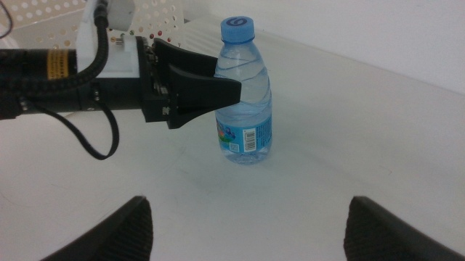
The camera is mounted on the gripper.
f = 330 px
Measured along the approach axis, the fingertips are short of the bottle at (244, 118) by 0.218 metres.
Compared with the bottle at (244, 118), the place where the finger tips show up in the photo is lower.
